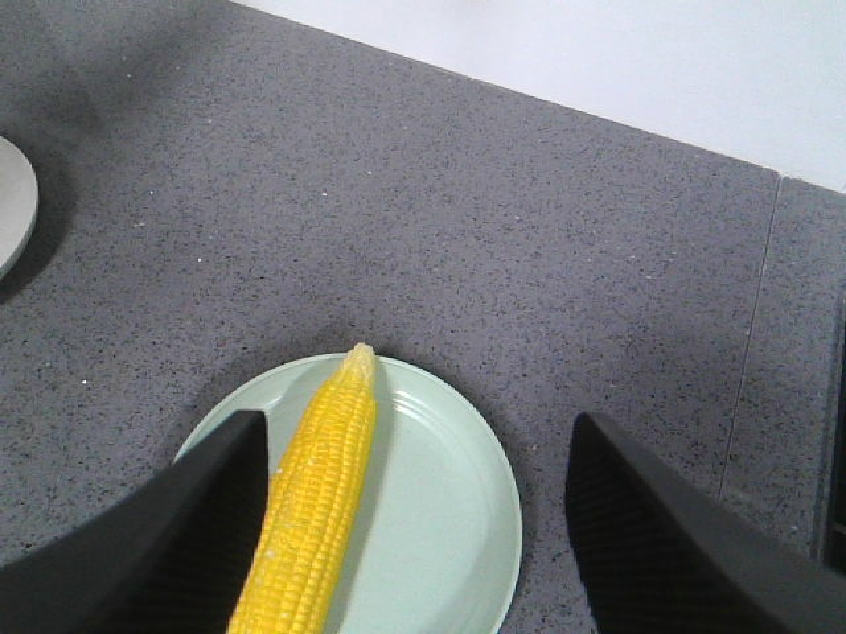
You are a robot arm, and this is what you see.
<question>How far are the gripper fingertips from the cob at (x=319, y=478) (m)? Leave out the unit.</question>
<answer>0.225</answer>
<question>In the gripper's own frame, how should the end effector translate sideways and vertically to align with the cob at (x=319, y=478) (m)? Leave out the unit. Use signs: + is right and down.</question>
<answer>-0.050, 0.134</answer>
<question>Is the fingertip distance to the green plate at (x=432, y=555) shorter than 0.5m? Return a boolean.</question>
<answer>true</answer>
